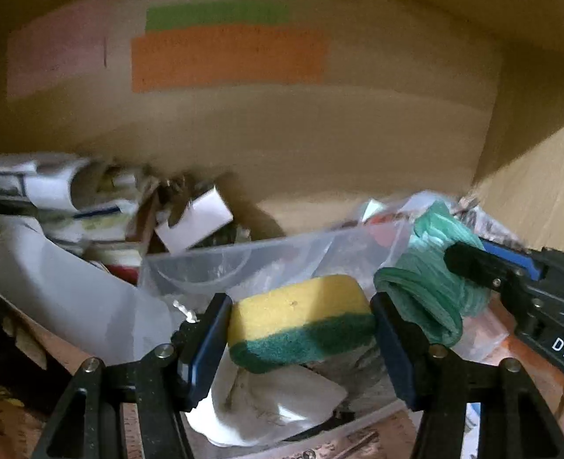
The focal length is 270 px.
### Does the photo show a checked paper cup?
no

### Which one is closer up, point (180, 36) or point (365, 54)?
point (180, 36)

